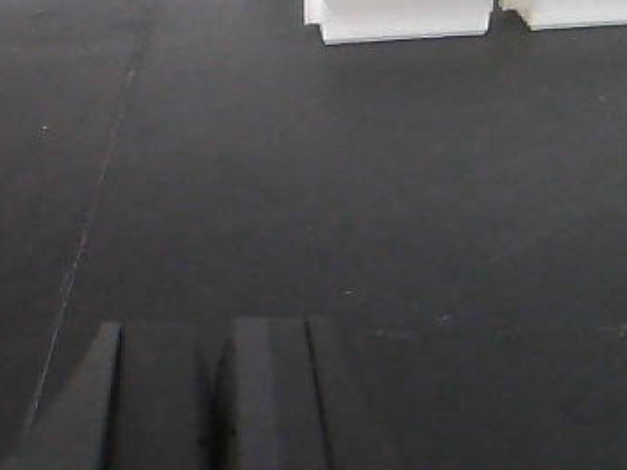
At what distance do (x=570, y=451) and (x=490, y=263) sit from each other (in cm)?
12.0

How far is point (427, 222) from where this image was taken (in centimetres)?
47.0

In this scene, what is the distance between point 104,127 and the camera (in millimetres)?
582

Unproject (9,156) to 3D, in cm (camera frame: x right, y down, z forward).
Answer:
(-19.6, -5.0, 55.1)

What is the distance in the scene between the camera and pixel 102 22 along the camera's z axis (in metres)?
0.774

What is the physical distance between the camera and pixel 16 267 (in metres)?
0.441

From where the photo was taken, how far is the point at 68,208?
19.35 inches

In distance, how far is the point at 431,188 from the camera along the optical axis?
0.501m

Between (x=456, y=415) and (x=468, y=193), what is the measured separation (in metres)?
0.174

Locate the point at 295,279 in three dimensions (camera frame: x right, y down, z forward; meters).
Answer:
(-0.009, 0.021, 0.428)

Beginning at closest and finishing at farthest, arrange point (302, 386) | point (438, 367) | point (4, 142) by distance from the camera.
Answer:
point (302, 386) < point (438, 367) < point (4, 142)

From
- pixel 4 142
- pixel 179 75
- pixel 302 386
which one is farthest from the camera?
pixel 179 75

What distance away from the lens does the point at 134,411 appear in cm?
9.8

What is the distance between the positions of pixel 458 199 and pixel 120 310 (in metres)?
0.194

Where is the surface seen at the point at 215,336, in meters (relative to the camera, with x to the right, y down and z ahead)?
(-0.043, 0.045, 0.390)

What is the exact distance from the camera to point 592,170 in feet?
1.692

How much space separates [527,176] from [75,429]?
0.446 m

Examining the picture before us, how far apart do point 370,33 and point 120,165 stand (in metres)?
0.259

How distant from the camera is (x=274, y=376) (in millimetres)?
102

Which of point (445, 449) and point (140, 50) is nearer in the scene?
point (445, 449)

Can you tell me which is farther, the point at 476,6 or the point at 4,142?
the point at 476,6

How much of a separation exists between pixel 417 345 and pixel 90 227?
0.192m
